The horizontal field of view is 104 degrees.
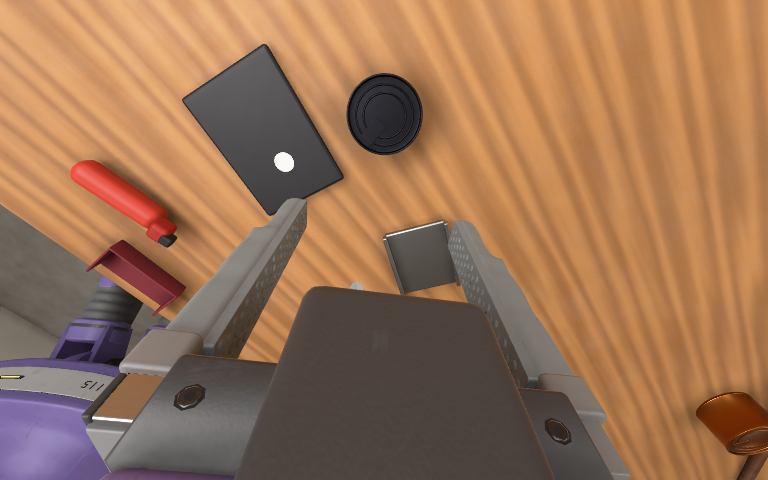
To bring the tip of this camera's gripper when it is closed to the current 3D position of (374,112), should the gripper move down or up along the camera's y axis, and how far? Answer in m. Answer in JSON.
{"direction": "up", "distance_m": 0.111}

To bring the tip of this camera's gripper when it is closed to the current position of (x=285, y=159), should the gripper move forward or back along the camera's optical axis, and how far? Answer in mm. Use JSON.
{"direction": "forward", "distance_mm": 169}

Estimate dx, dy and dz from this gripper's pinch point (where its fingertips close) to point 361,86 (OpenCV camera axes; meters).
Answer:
(-0.018, -0.130, 0.104)

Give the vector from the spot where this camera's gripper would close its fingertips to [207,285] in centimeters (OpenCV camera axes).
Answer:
(-5.2, 2.3, -7.6)

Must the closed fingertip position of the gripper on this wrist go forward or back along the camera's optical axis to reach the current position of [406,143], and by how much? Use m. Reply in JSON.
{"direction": "forward", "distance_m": 0.128}

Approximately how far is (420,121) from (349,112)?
2.65 inches

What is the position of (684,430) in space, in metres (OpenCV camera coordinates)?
(0.598, 0.379, 0.598)

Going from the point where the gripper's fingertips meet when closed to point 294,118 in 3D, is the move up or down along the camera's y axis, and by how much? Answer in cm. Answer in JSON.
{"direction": "up", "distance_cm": 11.9}

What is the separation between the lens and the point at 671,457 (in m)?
0.647

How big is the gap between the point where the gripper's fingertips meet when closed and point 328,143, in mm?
204

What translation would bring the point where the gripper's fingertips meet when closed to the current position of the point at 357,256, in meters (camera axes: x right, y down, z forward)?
(-0.034, 0.032, 0.240)

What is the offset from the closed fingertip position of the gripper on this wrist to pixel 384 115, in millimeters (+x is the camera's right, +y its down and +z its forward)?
(3, -108, 116)

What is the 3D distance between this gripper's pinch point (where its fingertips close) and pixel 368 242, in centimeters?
23.1

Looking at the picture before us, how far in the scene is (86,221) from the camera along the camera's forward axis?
1.270 feet

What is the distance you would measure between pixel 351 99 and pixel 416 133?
0.223 ft

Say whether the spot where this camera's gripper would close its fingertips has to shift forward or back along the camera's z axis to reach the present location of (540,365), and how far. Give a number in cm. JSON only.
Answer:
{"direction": "back", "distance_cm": 8.6}

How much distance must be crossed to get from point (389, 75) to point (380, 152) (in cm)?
6.8

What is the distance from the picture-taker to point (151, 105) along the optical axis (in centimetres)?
32.0

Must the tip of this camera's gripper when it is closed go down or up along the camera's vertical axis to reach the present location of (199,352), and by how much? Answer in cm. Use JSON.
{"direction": "down", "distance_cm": 3.7}

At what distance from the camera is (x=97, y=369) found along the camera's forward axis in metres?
0.595
